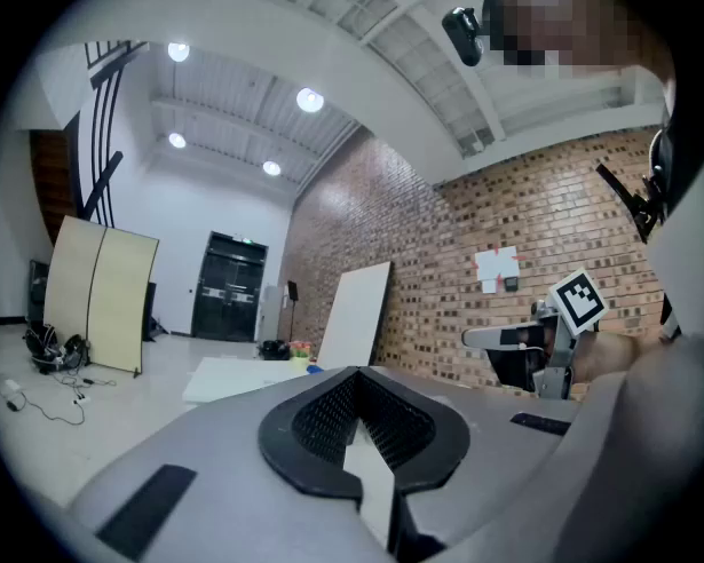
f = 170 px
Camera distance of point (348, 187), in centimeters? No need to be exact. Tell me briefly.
From where the picture was taken, point (348, 187) is about 300 centimeters away.
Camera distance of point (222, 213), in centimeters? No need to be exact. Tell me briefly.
From where the picture was taken, point (222, 213) is about 467 centimeters away.
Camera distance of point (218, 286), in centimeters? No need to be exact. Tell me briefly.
From where the picture was taken, point (218, 286) is about 456 centimeters away.
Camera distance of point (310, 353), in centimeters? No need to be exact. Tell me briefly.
From where the picture was taken, point (310, 353) is about 286 centimeters away.
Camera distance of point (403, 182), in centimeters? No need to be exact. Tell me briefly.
From where the picture was taken, point (403, 182) is about 191 centimeters away.
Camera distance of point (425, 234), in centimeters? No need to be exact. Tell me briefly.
From where the picture was taken, point (425, 234) is about 155 centimeters away.
